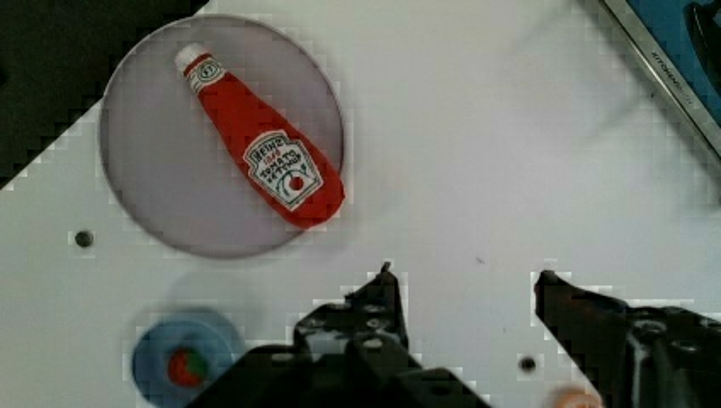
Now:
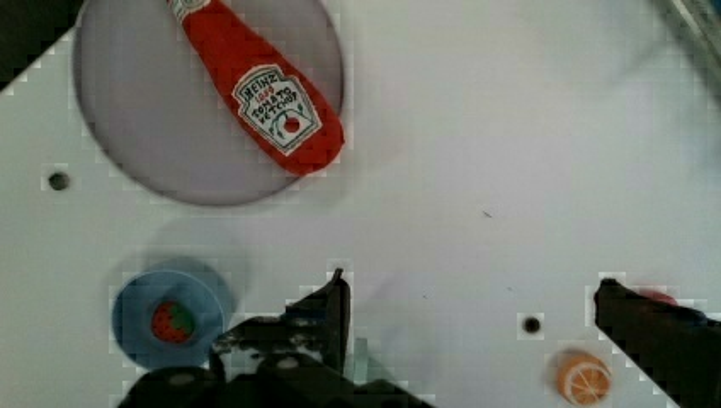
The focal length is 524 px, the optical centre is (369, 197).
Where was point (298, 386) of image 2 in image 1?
on the gripper
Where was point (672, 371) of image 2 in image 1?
on the gripper
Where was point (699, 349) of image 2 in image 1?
on the gripper
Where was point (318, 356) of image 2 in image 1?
on the gripper
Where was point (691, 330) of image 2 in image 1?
on the gripper
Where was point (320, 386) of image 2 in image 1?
on the gripper
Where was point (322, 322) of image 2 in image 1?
on the gripper
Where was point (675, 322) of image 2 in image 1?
on the gripper
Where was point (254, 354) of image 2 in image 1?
on the gripper
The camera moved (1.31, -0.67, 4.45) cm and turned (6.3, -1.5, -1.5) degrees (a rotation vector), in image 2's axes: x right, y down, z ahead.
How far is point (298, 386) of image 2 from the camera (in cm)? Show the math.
In image 1: it moves with the camera, so can't triangulate
Estimated depth ~ 9.2 cm
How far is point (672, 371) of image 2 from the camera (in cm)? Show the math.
In image 1: it moves with the camera, so can't triangulate
Estimated depth ~ 13.3 cm
